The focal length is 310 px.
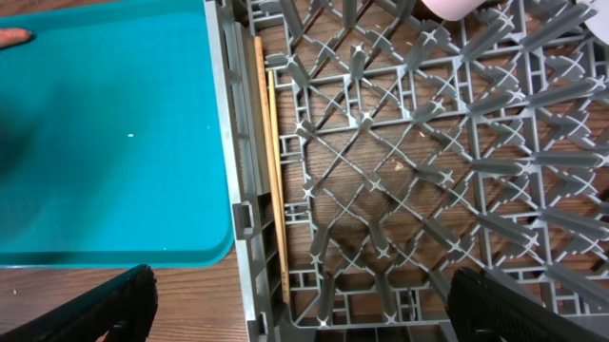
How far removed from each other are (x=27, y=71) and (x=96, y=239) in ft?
0.743

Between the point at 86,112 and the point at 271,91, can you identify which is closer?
the point at 271,91

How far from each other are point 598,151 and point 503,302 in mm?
307

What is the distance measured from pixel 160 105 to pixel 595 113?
442 mm

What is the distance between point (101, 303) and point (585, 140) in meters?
0.370

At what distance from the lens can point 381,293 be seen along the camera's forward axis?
29.2cm

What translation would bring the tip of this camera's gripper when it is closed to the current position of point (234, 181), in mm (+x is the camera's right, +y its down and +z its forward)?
(-52, -25, 147)

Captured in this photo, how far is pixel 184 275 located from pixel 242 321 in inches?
3.42

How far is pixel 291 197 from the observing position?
0.330m

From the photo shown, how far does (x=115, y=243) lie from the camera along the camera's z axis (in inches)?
14.65

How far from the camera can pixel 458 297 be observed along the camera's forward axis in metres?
0.091

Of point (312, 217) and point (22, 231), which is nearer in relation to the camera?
point (312, 217)

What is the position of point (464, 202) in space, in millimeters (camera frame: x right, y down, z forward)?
(159, 33, 300)

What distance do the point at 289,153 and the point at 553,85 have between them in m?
0.255

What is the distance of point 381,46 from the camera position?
0.982 ft

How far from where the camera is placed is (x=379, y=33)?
12.31 inches

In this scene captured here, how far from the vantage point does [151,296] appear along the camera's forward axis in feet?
0.307

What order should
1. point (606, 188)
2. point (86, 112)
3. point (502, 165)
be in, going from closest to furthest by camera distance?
1. point (502, 165)
2. point (606, 188)
3. point (86, 112)

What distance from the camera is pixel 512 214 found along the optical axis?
295mm

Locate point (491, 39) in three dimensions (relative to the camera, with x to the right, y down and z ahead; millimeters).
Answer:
(146, -100, 236)

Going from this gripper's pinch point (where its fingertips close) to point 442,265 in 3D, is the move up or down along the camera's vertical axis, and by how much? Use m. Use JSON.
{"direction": "down", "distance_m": 0.062}

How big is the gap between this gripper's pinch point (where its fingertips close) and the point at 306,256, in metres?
0.242

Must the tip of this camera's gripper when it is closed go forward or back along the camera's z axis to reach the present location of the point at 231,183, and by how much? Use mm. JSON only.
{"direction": "forward", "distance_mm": 148}

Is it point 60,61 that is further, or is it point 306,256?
point 60,61

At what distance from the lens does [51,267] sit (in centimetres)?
37.1

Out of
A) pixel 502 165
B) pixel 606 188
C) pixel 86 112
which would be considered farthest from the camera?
pixel 86 112

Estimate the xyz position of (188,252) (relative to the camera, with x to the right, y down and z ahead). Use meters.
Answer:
(-0.130, 0.096, 0.356)
